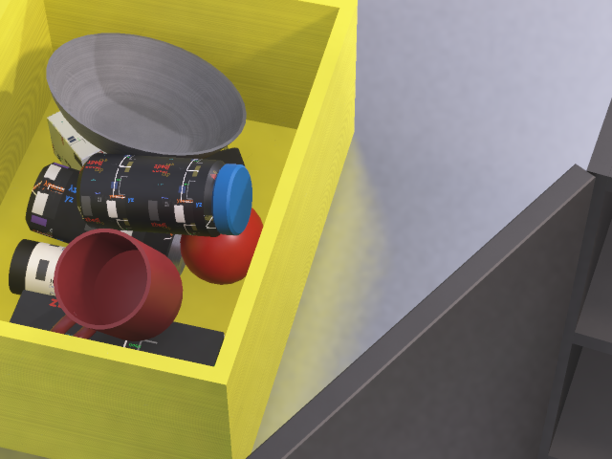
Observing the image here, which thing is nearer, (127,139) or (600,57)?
(127,139)

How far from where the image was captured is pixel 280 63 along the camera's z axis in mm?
1472

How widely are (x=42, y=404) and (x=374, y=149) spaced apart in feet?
1.408

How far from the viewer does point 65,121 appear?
4.840ft

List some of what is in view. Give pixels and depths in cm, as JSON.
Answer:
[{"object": "bowl", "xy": [144, 97], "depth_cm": 145.7}]

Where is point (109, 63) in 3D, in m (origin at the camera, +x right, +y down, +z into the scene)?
(-0.173, -0.146, 1.450)

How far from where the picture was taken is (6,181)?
1.485 metres

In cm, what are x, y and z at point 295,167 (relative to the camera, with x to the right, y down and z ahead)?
(-0.9, -4.8, 128.9)

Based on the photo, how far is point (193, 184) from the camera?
4.214 ft

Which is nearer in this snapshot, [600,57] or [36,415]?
[36,415]

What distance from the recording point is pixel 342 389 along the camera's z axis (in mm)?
817

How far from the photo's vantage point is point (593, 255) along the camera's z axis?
3.213 feet

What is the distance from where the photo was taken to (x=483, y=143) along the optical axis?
152.8 cm

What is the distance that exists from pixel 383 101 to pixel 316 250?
0.619ft

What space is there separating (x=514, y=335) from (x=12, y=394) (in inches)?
18.33

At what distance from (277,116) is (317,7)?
0.154 metres

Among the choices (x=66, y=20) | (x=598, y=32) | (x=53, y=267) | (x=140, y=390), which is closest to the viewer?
(x=140, y=390)

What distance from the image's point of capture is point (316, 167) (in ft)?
4.490
